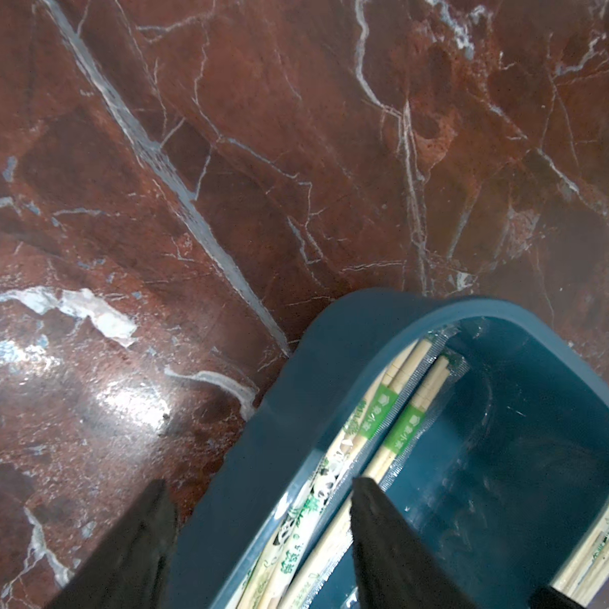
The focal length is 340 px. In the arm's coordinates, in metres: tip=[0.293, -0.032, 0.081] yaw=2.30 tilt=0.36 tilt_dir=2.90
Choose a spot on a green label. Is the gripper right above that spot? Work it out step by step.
Green label: pixel (382, 402)
Going straight down, the gripper lands at: (216, 377)
Error right in the image ~ 0.080 m
Error up in the image ~ -0.017 m
Image right, in the arm's axes = (cos(yaw), sin(yaw)) = (cos(2.30), sin(2.30)) = (-0.666, 0.746)
Image up, in the arm's axes = (-sin(yaw), cos(yaw)) = (-0.746, -0.666)
Move = error right * image right + error up * image up = 0.080 * (-0.666, 0.746) + (-0.017) * (-0.746, -0.666) = (-0.041, 0.071) m
Target = tip + move = (0.293, -0.032) + (-0.041, 0.071) = (0.252, 0.039) m
Distance to move = sqrt((-0.041)**2 + 0.071**2) = 0.082 m
Lined up (within 0.02 m)? 0.082 >= 0.02, so no
